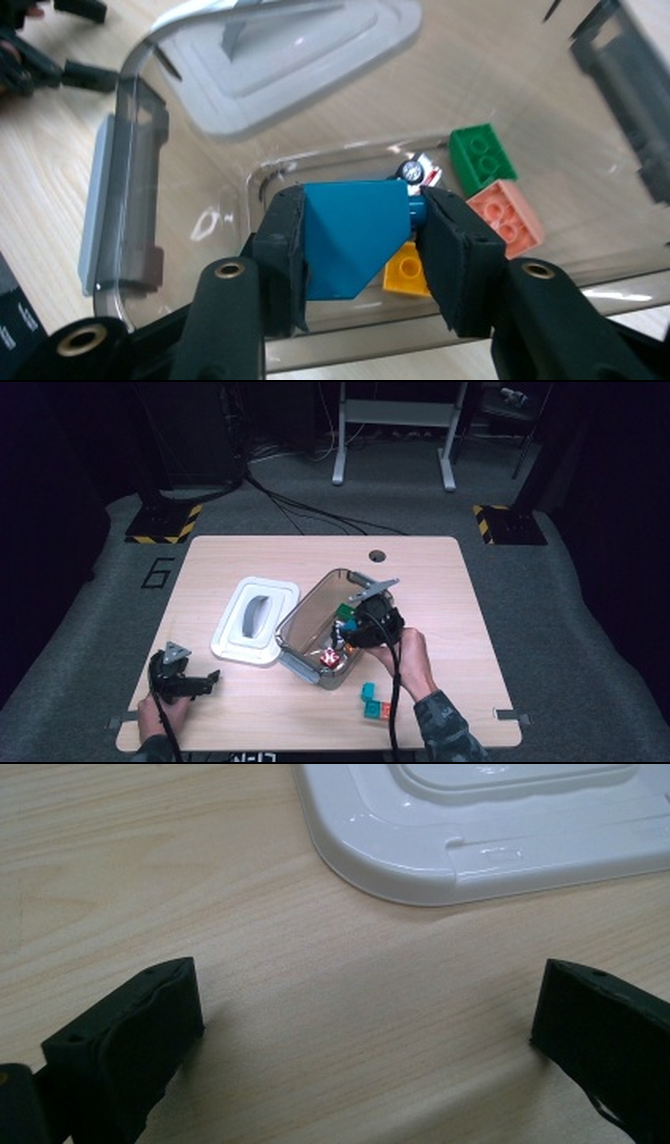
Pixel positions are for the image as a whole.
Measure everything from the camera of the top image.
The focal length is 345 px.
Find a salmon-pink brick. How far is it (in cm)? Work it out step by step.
Pixel: (504, 217)
Edge pixels: (487, 187), (528, 250)
Apparent size = √((528 - 487)² + (250 - 187)²) = 75 px
Physical size ≈ 4.8 cm
Distance from the camera = focal length · physical size / apparent size = 345 · 4.8 / 75 = 22.1 cm
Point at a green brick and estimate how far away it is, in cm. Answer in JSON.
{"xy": [481, 159], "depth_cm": 24.4}
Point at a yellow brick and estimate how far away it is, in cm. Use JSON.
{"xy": [406, 274], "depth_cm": 21.9}
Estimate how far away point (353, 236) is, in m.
0.093
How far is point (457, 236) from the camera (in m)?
0.075
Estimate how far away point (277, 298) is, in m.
0.075
